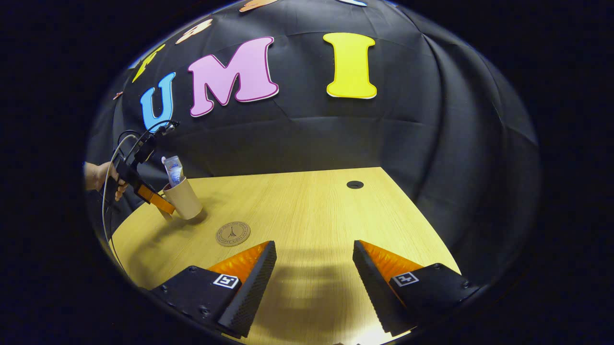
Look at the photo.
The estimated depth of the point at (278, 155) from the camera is 55.4 cm.
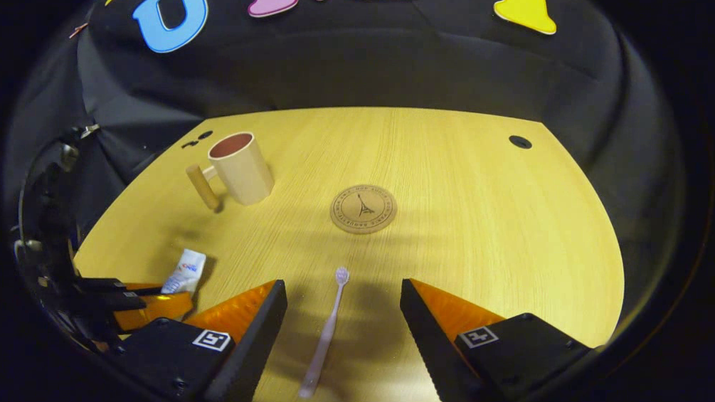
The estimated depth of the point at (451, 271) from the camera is 23.4 cm.
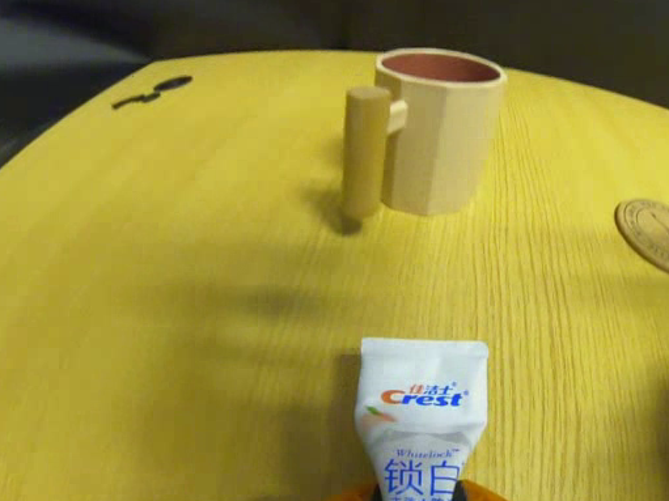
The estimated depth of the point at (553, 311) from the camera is 20.1 cm.
